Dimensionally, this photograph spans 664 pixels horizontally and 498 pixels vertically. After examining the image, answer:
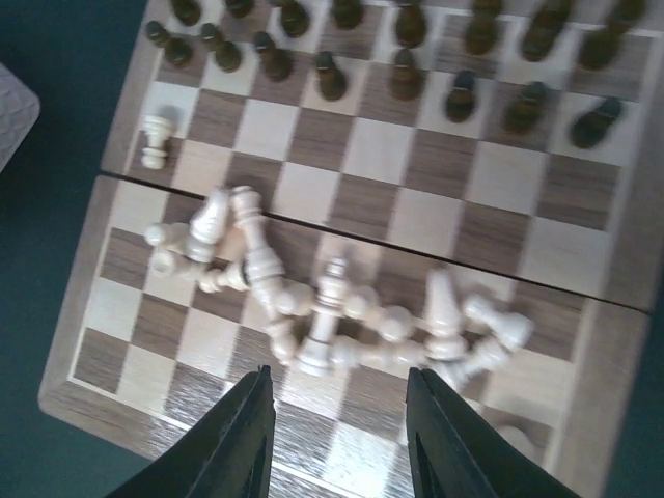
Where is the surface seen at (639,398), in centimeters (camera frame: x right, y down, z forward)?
(14.6, 7.0, 18.9)

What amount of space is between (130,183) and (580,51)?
0.782 feet

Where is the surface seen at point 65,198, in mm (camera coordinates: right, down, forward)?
(-177, -35, 272)

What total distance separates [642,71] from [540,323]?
0.119 meters

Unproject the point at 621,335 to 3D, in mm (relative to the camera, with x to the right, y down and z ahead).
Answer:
(125, 36, 170)

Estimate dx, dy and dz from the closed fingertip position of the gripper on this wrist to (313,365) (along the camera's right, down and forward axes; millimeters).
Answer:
(-9, 19, 88)

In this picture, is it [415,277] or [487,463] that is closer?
[487,463]

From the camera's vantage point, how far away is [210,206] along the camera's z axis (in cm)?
20.2

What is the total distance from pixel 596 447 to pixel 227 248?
0.628ft

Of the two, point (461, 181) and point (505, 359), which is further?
point (461, 181)

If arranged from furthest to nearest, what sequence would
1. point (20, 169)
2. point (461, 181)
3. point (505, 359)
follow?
point (20, 169)
point (461, 181)
point (505, 359)

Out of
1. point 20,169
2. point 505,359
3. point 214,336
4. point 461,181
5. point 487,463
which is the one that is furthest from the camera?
point 20,169

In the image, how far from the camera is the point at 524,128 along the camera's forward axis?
0.182 metres

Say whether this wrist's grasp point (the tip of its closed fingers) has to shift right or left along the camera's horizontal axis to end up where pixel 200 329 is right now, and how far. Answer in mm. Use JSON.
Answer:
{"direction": "left", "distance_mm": 70}

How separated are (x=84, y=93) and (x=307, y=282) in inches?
8.35

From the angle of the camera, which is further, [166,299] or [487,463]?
[166,299]

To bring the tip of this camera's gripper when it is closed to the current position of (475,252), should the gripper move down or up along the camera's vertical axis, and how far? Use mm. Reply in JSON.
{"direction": "up", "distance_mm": 32}

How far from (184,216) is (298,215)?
0.065m

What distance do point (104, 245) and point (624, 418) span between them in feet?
0.932

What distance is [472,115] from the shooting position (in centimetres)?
19.1

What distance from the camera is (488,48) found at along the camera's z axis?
0.619 ft

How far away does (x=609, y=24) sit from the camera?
0.519ft

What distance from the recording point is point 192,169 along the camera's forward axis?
0.730ft

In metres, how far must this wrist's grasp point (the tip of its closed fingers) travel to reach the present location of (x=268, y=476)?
0.024

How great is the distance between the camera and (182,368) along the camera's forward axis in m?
0.216

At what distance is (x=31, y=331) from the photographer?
0.271m

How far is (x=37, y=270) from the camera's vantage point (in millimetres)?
273
